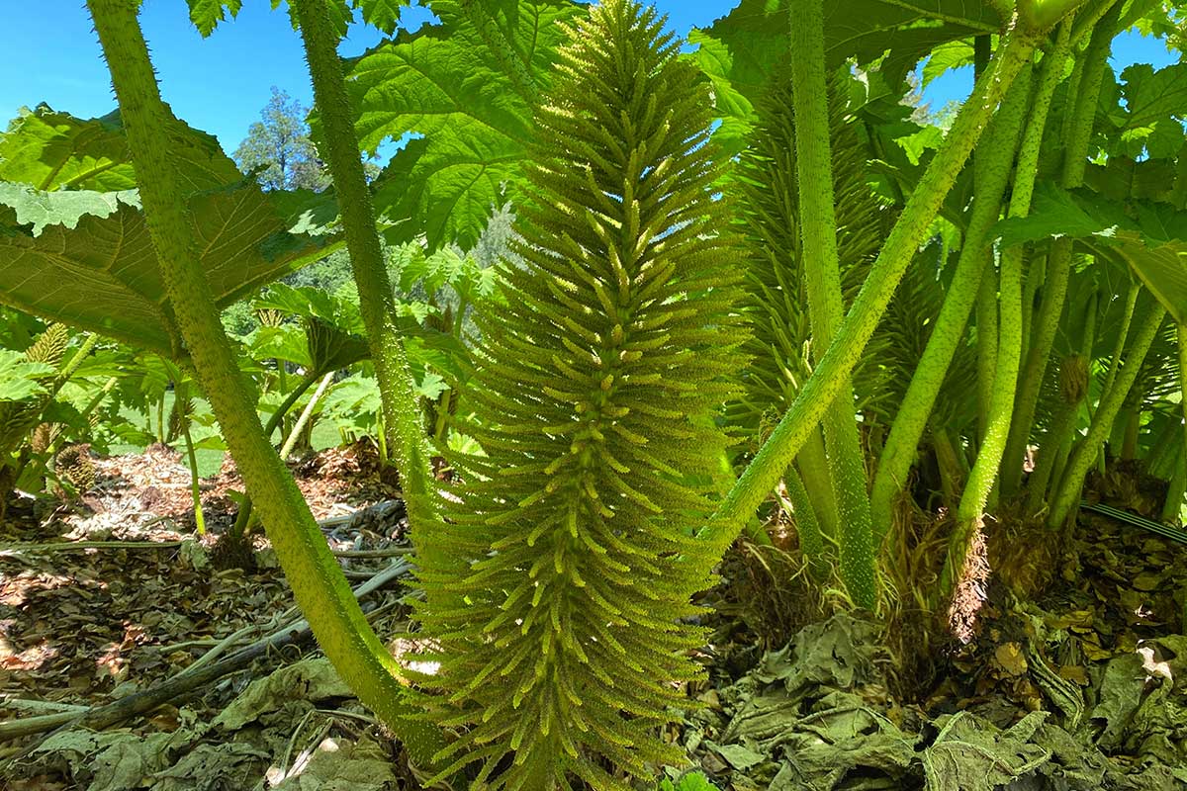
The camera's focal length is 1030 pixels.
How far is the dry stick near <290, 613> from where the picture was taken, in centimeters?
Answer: 209.0 cm
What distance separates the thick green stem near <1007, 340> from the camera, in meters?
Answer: 1.551 m
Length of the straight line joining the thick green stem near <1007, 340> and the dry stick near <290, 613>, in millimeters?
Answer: 1451 mm
